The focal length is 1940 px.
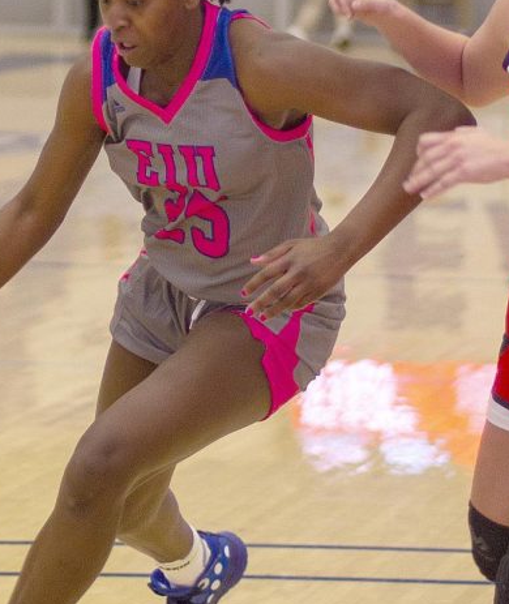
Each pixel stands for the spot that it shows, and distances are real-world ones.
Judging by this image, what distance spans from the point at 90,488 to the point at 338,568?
154 centimetres

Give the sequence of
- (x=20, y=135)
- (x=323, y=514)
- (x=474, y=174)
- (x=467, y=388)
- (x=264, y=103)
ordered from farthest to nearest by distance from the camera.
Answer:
(x=20, y=135), (x=467, y=388), (x=323, y=514), (x=264, y=103), (x=474, y=174)

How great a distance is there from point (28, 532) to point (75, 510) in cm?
169

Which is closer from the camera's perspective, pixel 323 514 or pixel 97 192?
pixel 323 514

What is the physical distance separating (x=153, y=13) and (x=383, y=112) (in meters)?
0.44

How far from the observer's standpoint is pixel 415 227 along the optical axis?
9917 millimetres

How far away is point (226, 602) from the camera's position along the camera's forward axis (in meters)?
4.51

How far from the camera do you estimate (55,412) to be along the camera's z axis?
620 centimetres

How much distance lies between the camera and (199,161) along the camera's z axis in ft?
11.4

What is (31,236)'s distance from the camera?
366cm

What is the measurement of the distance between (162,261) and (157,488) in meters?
0.44

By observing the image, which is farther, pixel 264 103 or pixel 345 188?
pixel 345 188

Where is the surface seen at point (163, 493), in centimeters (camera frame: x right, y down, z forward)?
(-18, 38, 382)

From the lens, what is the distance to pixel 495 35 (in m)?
3.43

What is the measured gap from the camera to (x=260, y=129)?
348 cm

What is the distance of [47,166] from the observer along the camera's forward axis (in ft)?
11.9

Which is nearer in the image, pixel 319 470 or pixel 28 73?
pixel 319 470

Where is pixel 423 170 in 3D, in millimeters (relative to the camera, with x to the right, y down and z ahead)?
(247, -193, 2832)

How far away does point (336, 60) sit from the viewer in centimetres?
336

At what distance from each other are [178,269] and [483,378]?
3200 millimetres

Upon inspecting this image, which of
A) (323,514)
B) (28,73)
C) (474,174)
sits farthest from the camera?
(28,73)

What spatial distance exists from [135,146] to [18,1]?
16.8m

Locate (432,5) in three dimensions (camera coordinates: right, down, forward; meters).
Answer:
(1.70, -2.84, 18.55)
